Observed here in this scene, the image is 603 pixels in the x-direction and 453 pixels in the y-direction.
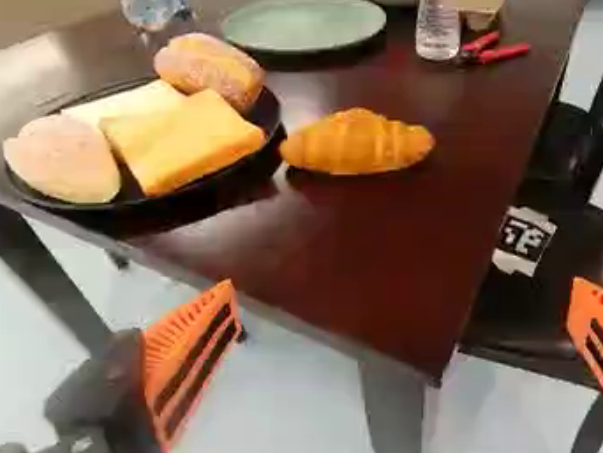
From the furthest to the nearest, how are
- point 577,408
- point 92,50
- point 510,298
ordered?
point 577,408 → point 92,50 → point 510,298

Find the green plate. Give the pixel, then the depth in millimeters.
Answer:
(302, 27), 691 millimeters

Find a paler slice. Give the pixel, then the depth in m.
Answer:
[124, 101], 0.503 m

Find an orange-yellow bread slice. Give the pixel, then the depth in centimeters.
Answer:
(184, 140), 40.8 centimeters

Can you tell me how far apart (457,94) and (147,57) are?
0.448 meters

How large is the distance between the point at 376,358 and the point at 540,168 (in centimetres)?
72.7

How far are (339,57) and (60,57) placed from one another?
402 mm

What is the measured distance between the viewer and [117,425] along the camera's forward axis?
0.422 ft

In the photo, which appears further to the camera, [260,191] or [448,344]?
[260,191]

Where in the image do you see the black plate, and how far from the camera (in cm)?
[263,168], 42.1 cm

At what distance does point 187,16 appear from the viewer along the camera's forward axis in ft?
2.534

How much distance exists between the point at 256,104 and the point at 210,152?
0.433 feet

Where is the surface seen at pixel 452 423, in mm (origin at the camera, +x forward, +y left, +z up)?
(870, -319, -423)

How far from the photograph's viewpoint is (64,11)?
2.909ft

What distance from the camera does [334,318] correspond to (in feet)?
0.932

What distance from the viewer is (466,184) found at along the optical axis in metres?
0.357

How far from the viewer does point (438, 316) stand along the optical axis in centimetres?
26.8

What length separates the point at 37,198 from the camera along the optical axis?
0.406 meters

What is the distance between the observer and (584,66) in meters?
1.954

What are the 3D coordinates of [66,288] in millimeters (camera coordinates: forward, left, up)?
(848, 394, -104)
